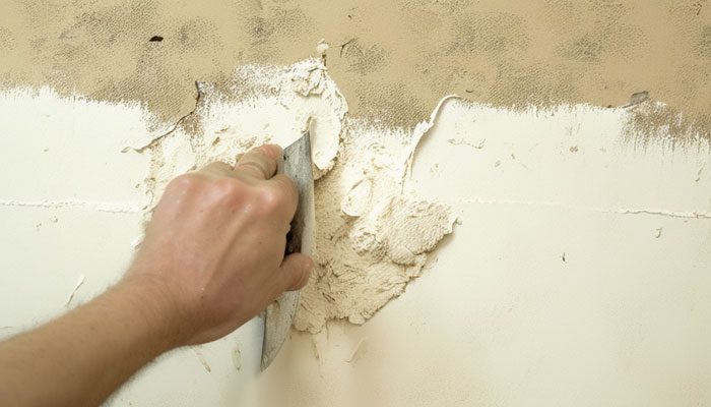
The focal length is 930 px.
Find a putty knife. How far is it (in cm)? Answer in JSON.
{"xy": [295, 243], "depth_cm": 58.7}
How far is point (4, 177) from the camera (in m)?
0.640
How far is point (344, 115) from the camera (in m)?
0.626
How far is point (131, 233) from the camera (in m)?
0.629
